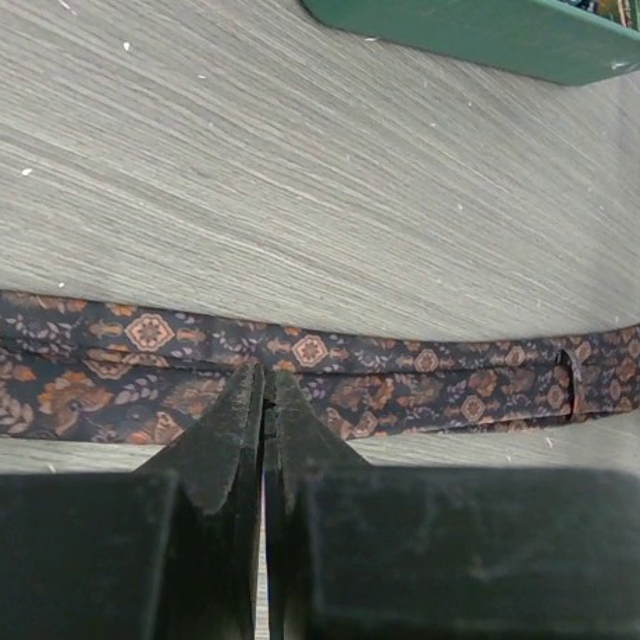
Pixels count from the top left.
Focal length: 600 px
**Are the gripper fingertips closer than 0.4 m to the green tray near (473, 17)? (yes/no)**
Yes

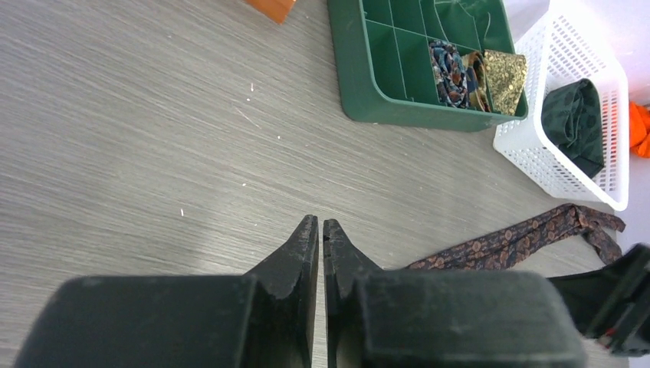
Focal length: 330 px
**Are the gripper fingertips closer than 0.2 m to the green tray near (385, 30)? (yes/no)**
No

